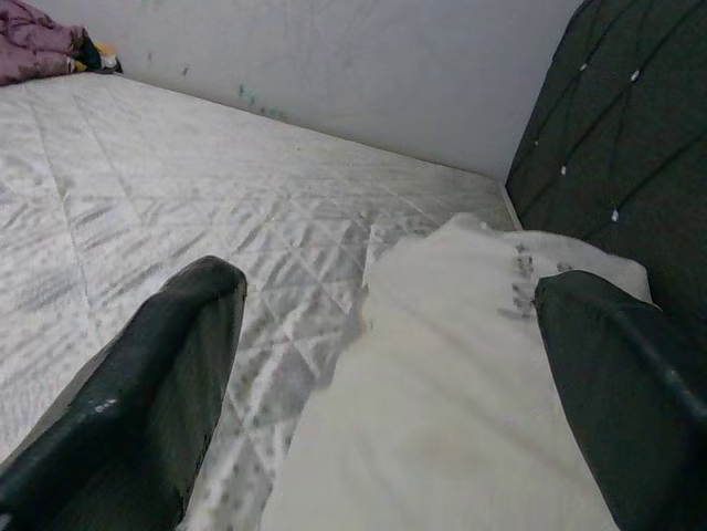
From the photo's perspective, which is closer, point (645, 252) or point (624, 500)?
point (624, 500)

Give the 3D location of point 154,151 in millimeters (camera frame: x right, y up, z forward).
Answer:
(-423, 228, 954)

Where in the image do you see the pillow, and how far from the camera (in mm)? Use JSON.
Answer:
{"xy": [464, 366], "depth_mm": 303}

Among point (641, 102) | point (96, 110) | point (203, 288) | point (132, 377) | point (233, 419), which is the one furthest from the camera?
point (96, 110)

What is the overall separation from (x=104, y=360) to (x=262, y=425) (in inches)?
15.61

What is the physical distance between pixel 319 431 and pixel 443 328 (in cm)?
12.0

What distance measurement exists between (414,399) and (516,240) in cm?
29.4

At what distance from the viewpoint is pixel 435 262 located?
46.1 centimetres

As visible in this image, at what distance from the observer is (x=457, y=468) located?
9.58 inches

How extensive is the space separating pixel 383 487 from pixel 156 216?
613mm

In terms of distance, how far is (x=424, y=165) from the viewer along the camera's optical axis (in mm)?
1314

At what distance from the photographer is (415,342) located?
1.147 feet

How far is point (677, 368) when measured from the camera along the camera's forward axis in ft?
0.209

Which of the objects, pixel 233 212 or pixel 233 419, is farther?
pixel 233 212

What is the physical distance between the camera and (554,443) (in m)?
0.254

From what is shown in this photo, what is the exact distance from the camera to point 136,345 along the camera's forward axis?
0.209 feet

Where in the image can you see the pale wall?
[333, 66]

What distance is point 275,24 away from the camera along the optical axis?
1.299m

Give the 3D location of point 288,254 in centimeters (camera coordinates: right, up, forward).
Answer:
(-10.2, 0.6, 71.0)
